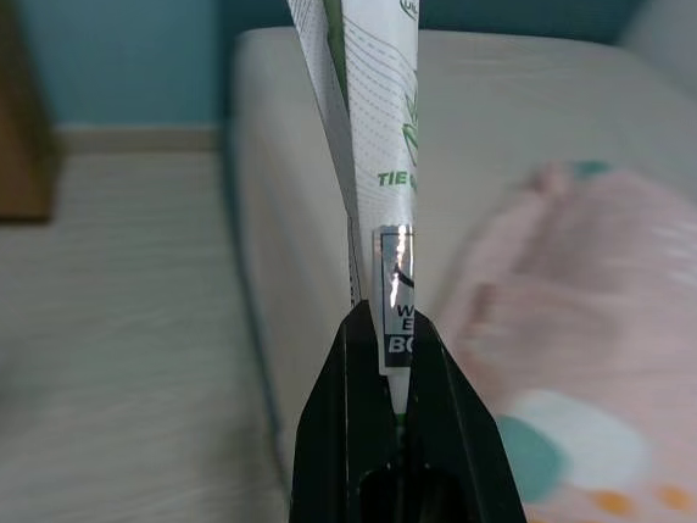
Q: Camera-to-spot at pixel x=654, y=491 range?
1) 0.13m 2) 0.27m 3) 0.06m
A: 2
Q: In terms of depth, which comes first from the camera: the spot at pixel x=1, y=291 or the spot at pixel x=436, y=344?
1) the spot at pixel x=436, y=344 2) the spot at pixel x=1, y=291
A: 1
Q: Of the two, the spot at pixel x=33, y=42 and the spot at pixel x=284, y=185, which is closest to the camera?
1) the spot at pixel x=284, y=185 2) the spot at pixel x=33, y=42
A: 1
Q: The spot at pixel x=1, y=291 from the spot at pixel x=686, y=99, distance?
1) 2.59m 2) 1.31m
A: 2
